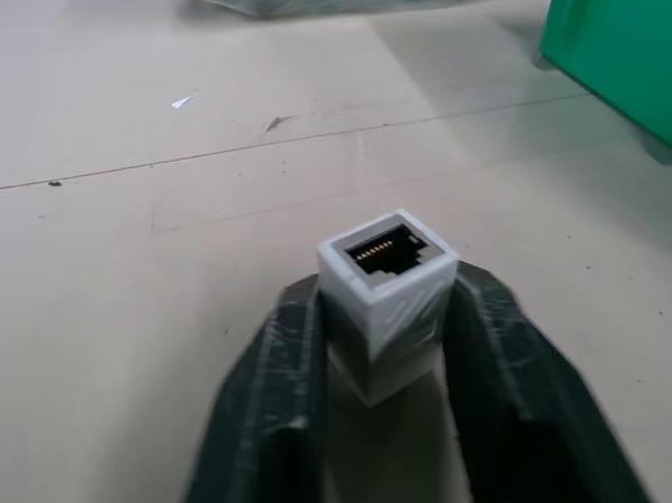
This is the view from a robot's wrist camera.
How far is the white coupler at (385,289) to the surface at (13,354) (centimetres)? The white coupler at (385,289) and the surface at (13,354) sit about 9.2 cm from each other.
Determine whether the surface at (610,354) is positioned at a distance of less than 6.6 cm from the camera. nope
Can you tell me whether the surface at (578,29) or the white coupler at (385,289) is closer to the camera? Measured from the camera, the closer of the surface at (578,29) and the white coupler at (385,289) is the white coupler at (385,289).
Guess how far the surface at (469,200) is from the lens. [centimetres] The distance between the lens and the surface at (469,200) is 14.5 cm.
